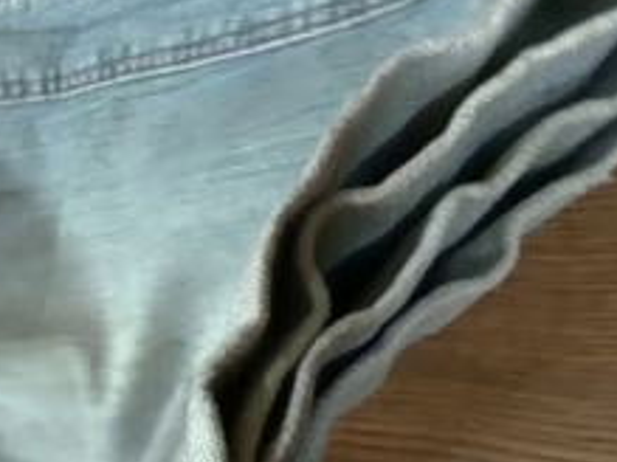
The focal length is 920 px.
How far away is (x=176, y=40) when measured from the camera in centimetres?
24.1

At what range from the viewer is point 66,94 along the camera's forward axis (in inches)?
10.02

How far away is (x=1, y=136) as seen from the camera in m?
0.263

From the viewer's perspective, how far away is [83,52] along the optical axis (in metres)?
0.252

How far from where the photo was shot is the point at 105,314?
0.251 meters

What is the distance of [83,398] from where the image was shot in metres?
0.251

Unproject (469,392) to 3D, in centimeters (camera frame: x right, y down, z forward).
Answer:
(3.9, 3.9, 22.5)

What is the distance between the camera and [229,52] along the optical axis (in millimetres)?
235

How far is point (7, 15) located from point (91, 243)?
0.245 feet

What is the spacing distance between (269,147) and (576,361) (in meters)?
0.089

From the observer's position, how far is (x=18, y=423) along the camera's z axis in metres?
0.261

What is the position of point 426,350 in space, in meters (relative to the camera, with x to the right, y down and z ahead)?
(0.029, 0.029, 0.229)

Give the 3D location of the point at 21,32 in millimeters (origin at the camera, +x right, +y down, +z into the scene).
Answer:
(-85, -58, 263)

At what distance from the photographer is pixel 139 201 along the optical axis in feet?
0.809
